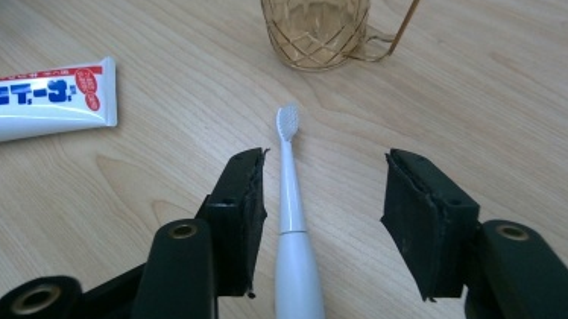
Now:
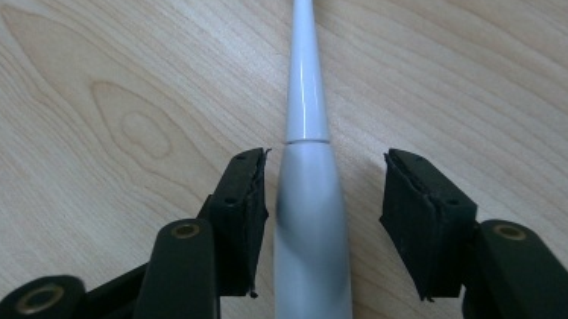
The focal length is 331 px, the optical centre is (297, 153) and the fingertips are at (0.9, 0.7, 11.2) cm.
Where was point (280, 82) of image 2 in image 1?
[274, 196]
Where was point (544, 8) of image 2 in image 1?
[430, 143]
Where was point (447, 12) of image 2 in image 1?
[373, 148]
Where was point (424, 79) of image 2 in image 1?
[363, 189]
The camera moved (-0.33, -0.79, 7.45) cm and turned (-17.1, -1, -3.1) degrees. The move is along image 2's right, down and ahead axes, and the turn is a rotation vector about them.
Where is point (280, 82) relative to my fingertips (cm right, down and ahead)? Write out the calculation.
Same point in image 1: (274, 196)
Lens distortion: small
Without the rotation = (274, 196) rotated by (17.1, 1, 3.1) degrees = (280, 95)
Disparity in y = 95 − 82 = 13 px
Pixels from centre = 95 − 153 = -58 px
Depth = (focal length × move down − pixels from centre × move ahead) / disparity = (331 × (-0.79) − (-58) × 7.45) / 13 = (-261.49 − (-432.1)) / 13 = 170.61 / 13 = 13.1 cm
Right of the camera = (x − centre x) × depth / focal length = (280 − 297) × 13.1 / 331 = -0.7 cm
Down from the camera = (y − centre y) × depth / focal length = (82 − 153) × 13.1 / 331 = -2.8 cm
Offset = (right, down, depth) − fingertips = (-0.7, -2.8, 13.1) − (0.9, 0.7, 11.2) = (-1.6, -3.5, 1.9) cm
Would closing now pinch that exact spot? no
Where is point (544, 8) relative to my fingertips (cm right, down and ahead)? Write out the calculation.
Same point in image 1: (430, 143)
Lens distortion: small
Without the rotation = (430, 143) rotated by (17.1, 1, 3.1) degrees = (447, 48)
Disparity in x = 447 − 544 = -97 px
Pixels from centre = 447 − 297 = 150 px
Depth = (focal length × move right − pixels from centre × move ahead) / disparity = (331 × (-0.33) − 150 × 7.45) / (-97) = (-109.23 − 1117.5) / (-97) = -1226.73 / (-97) = 12.6 cm
Right of the camera = (x − centre x) × depth / focal length = (544 − 297) × 12.6 / 331 = 9.4 cm
Down from the camera = (y − centre y) × depth / focal length = (8 − 153) × 12.6 / 331 = -5.5 cm
Offset = (right, down, depth) − fingertips = (9.4, -5.5, 12.6) − (0.9, 0.7, 11.2) = (8.5, -6.2, 1.4) cm
Would closing now pinch that exact spot? no
